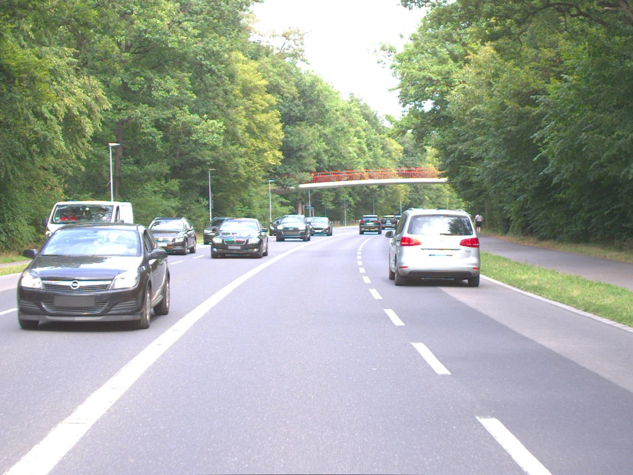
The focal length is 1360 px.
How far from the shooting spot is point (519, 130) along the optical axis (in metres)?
56.1

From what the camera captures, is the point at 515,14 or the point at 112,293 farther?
the point at 515,14

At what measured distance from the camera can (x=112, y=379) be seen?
41.7ft

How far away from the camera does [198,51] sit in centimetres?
7466

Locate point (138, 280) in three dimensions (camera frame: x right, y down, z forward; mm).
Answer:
(-2441, 591, 18534)

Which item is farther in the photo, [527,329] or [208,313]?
[208,313]

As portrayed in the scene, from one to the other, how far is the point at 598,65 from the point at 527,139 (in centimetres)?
1099

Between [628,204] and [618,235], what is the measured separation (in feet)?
10.5

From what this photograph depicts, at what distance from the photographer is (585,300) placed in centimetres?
2490

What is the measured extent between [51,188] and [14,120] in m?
20.8

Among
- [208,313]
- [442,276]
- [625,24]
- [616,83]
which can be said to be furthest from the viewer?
[616,83]

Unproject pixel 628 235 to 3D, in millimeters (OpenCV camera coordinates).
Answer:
(11808, -71, 51498)

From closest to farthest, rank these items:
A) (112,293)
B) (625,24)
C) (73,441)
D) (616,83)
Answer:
(73,441), (112,293), (625,24), (616,83)

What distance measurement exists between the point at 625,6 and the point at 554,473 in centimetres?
3356

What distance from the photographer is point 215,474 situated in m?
8.15

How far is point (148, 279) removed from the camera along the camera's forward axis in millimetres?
18641

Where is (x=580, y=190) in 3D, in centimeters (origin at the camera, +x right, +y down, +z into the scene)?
(1040, -181, 5345)

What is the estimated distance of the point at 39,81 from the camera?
50303 mm

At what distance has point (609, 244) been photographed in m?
53.1

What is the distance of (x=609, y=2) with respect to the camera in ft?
131

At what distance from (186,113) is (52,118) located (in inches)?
591

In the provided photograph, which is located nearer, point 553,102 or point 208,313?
point 208,313

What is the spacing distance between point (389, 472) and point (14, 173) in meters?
48.8
